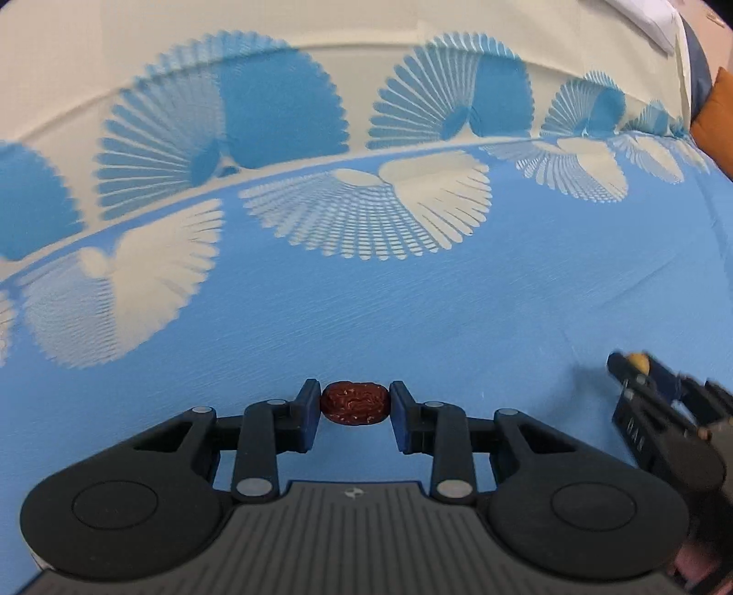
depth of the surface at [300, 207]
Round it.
32 cm
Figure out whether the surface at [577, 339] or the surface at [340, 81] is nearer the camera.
the surface at [577, 339]
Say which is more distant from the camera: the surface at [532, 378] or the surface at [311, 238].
the surface at [311, 238]
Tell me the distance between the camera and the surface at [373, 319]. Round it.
25 cm
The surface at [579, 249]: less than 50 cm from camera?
yes
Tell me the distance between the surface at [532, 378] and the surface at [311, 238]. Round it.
22 cm
